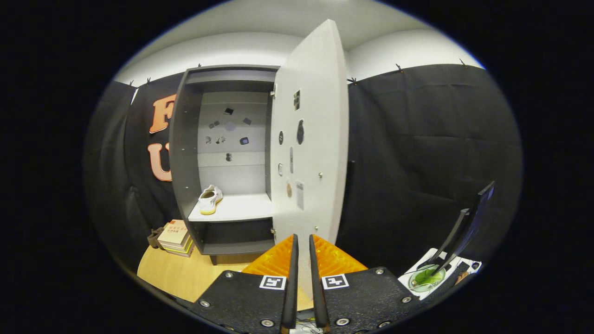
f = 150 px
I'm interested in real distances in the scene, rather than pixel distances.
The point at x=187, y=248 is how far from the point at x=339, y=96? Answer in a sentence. The actual distance between the point at x=339, y=96 and the point at x=187, y=248 is close to 33.6 in.
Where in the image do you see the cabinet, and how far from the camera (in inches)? x=183, y=139, 15.8 in
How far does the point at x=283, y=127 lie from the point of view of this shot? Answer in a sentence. From the viewpoint of this photo, the point at x=283, y=127 is 12.9 in away.
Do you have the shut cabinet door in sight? No
